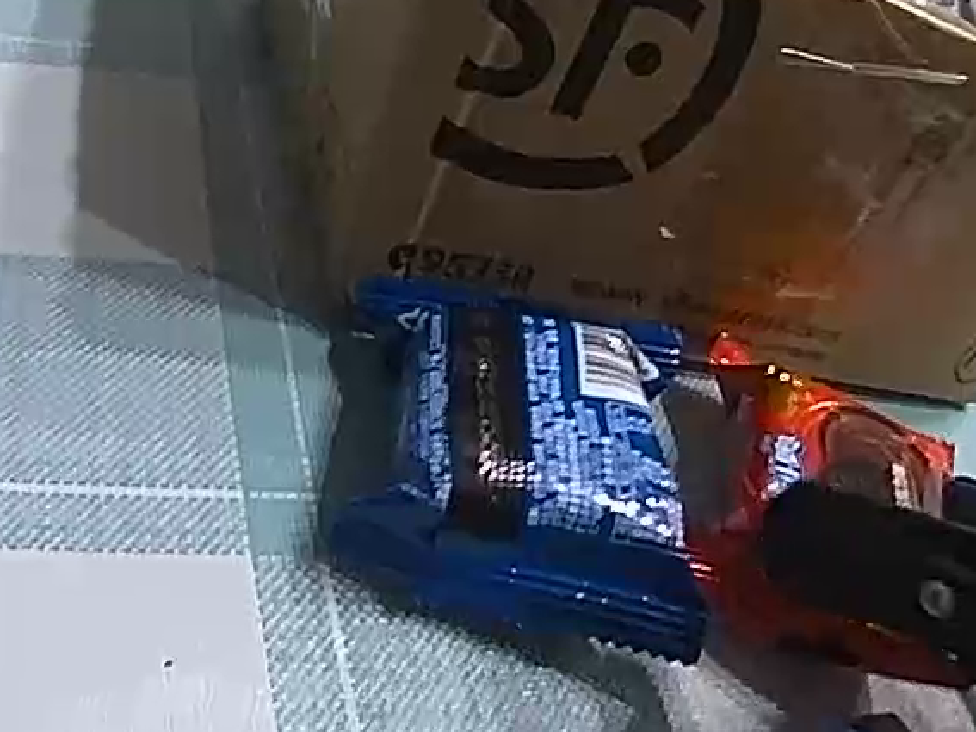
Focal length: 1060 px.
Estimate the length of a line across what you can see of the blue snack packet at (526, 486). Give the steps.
True size ≈ 5.9 cm
Opposite edges: (501, 627), (557, 315)
Apparent size = sqrt((557 - 501)^2 + (627 - 315)^2) = 317 px
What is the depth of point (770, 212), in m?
0.21
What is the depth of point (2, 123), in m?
0.24
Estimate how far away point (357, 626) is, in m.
0.18
